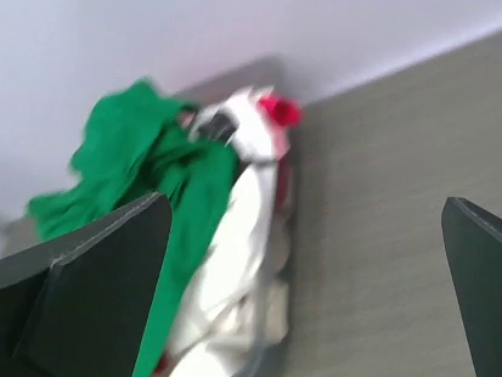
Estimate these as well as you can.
end effector tip to the green cloth at column 135, row 153 distance: 0.348 m.
